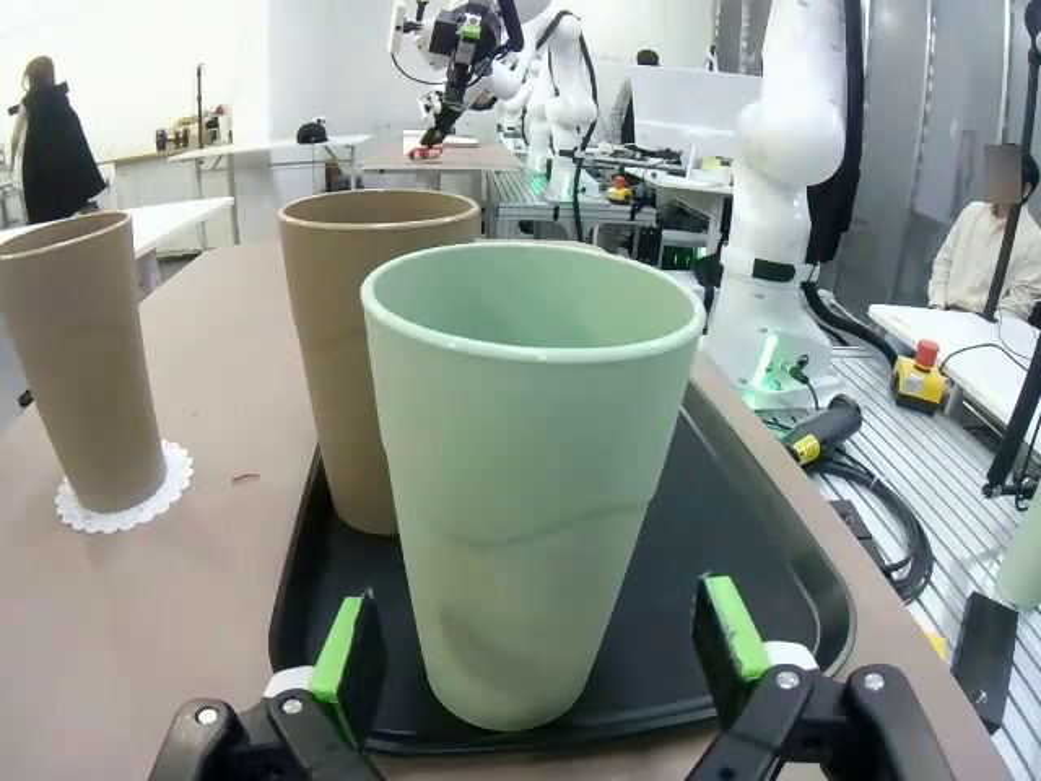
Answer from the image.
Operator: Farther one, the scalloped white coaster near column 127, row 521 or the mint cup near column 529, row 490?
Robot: The scalloped white coaster.
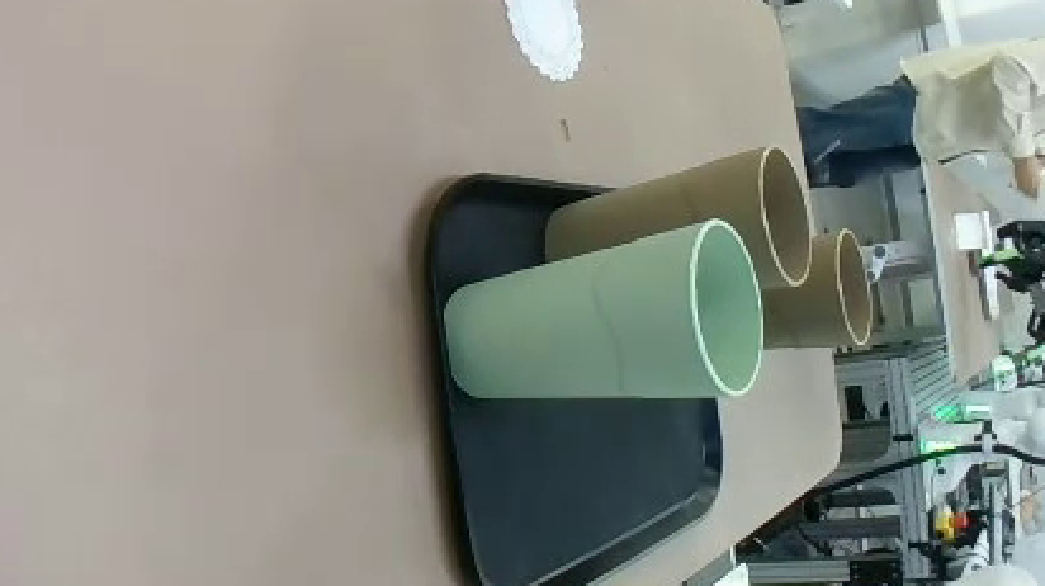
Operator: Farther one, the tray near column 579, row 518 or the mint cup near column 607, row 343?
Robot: The tray.
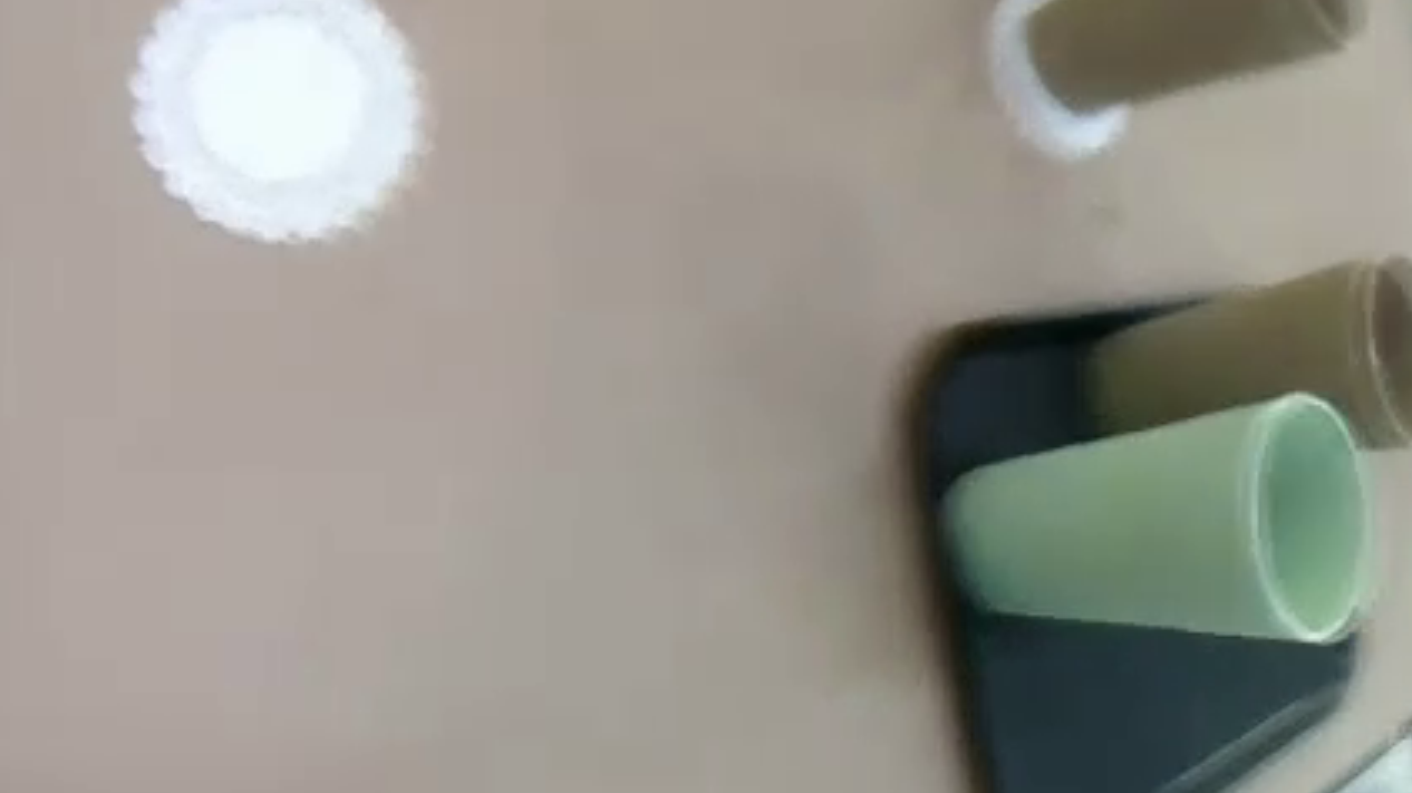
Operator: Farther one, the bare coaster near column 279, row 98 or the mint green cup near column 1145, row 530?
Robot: The mint green cup.
